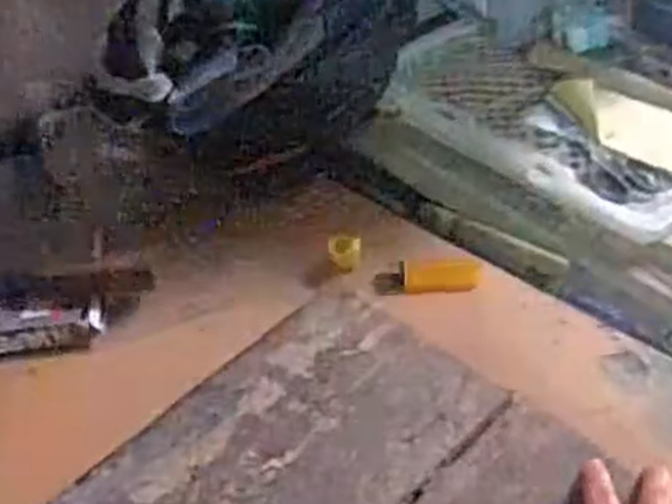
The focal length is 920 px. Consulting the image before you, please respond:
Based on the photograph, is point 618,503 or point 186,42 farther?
point 186,42

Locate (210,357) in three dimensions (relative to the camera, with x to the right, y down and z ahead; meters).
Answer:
(-0.101, 0.084, 0.733)

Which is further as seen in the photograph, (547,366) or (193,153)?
(193,153)

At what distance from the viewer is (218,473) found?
1.996 ft

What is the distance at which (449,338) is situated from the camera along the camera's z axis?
2.456 feet

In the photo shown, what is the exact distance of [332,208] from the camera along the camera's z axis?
84.6cm

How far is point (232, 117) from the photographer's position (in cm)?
83.1

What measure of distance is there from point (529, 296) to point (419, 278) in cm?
9.2

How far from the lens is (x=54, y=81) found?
88.4 cm

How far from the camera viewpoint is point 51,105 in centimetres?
87.6

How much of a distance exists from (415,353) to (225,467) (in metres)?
0.160

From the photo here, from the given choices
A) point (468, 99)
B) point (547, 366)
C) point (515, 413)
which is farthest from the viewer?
point (468, 99)

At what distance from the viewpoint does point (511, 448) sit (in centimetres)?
61.0

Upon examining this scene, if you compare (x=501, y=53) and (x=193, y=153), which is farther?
(x=501, y=53)

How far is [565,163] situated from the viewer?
851 millimetres

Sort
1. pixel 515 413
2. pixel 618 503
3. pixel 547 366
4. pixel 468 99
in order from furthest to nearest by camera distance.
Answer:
1. pixel 468 99
2. pixel 547 366
3. pixel 515 413
4. pixel 618 503

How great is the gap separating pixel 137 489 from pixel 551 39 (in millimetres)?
667

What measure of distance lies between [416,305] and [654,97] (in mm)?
361

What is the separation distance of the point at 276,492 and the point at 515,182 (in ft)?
1.299

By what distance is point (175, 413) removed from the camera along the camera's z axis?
2.121ft

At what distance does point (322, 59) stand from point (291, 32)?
0.039 m

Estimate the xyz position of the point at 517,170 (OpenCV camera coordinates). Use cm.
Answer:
(16.7, -7.6, 85.4)

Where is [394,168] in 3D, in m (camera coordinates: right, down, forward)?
(0.056, -0.080, 0.881)
